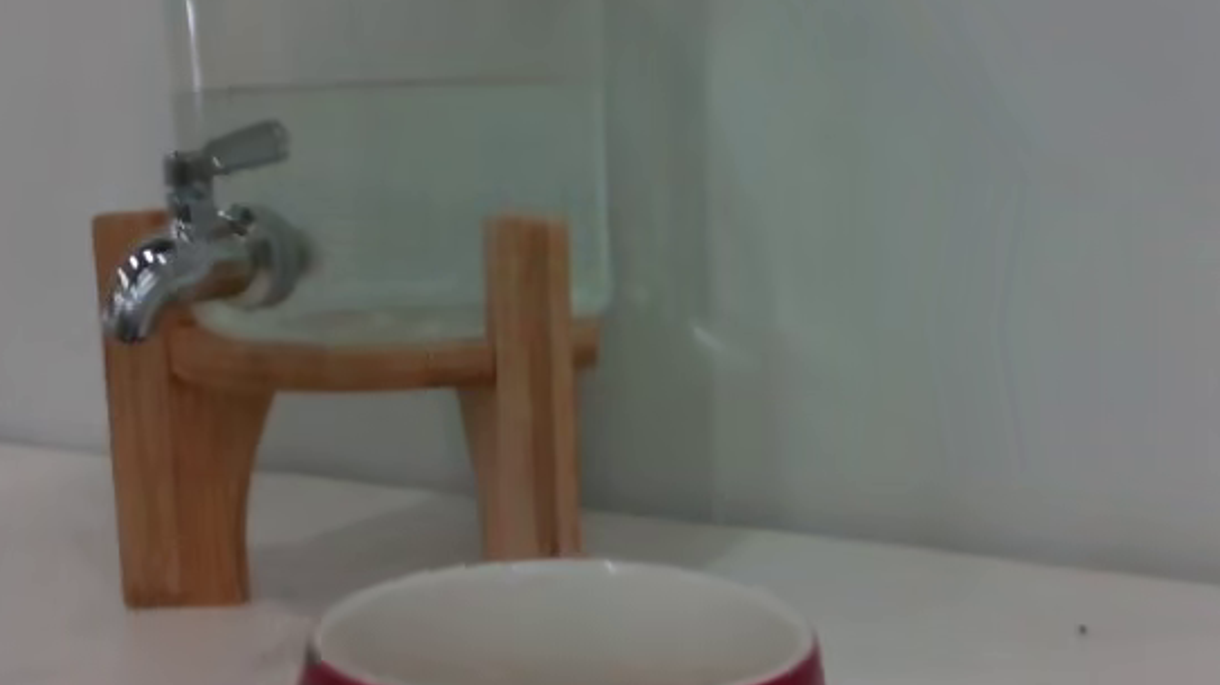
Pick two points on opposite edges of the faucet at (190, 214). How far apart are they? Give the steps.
Actual size: about 4.5 cm
Edges: (174, 153), (213, 299)
Size in pixels = sqrt((213 - 174)^2 + (299 - 153)^2) = 151 px
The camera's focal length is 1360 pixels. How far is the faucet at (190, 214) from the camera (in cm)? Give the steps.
Distance from the camera = focal length * actual size / size in pixels = 1360 * 4.5 / 151 = 40.5 cm
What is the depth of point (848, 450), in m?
0.55
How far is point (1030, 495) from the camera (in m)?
0.52
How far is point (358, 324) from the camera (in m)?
0.43
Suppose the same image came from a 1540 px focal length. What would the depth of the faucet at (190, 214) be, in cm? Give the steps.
Distance from the camera = focal length * actual size / size in pixels = 1540 * 4.5 / 151 = 45.9 cm
